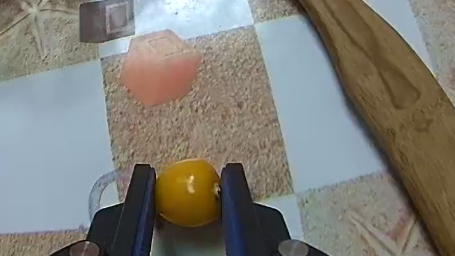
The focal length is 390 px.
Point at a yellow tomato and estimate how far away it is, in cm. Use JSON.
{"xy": [187, 193], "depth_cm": 11.0}
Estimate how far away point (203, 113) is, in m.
0.142
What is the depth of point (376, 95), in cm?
12.2
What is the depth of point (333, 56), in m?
0.132
